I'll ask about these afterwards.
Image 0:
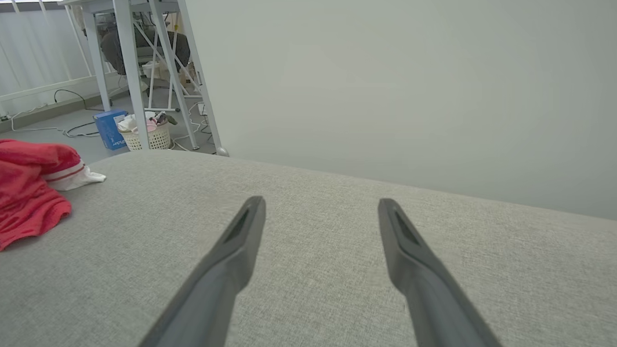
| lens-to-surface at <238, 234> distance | 9 centimetres |
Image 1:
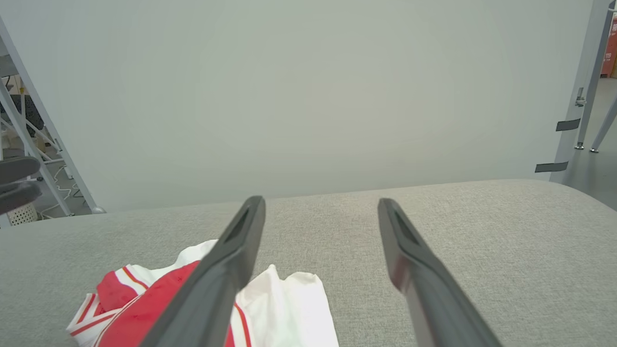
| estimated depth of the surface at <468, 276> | 27 centimetres |
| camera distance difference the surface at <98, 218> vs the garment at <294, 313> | 28 centimetres |
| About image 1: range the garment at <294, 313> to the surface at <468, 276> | 17 centimetres |
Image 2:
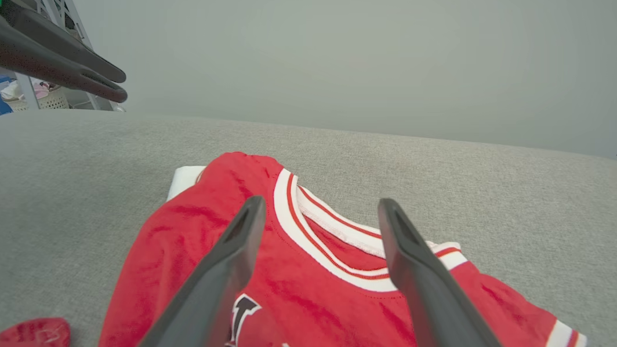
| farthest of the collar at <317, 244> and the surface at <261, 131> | The surface at <261, 131> |
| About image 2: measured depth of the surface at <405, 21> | 47 centimetres |
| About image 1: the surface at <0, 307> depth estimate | 31 centimetres |
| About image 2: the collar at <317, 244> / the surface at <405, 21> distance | 43 centimetres |
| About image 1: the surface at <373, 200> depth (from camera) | 44 centimetres |
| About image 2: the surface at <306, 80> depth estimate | 58 centimetres |
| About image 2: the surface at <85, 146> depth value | 35 centimetres |
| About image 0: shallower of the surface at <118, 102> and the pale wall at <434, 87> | The pale wall at <434, 87> |
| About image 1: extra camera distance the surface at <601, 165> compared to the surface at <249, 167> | 40 centimetres |
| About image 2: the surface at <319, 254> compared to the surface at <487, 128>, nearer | The surface at <319, 254> |
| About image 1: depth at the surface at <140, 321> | 21 centimetres |
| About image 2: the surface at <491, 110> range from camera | 51 centimetres |
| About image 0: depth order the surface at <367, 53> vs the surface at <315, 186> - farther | The surface at <367, 53> |
